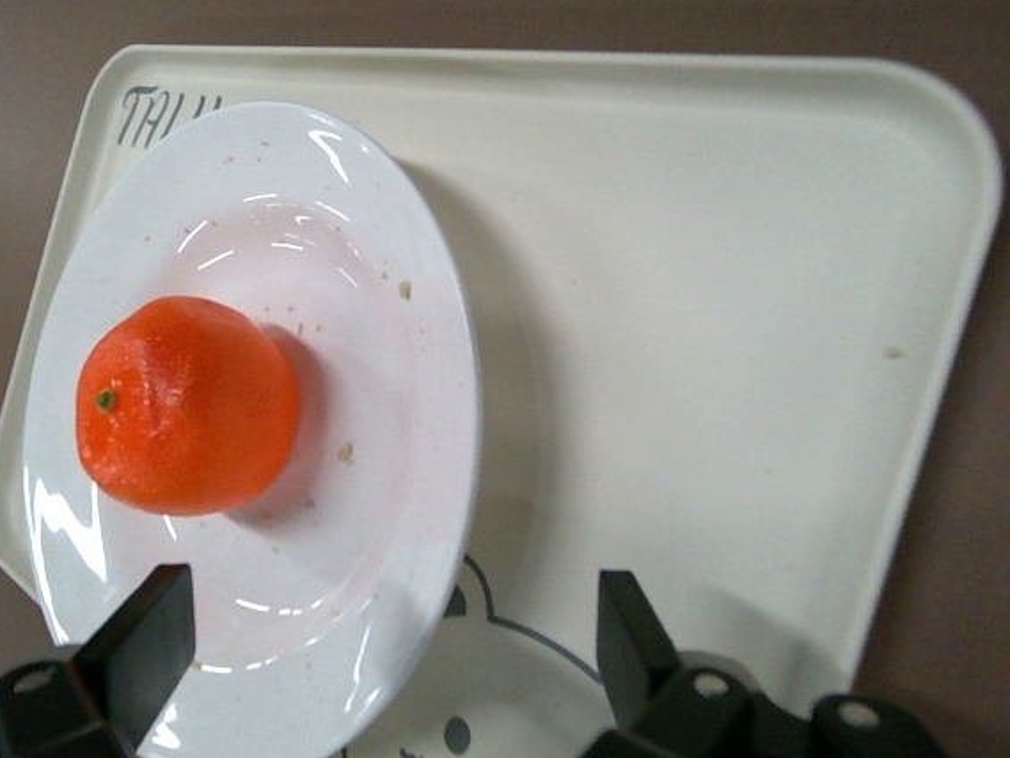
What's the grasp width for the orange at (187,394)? 7.0 centimeters
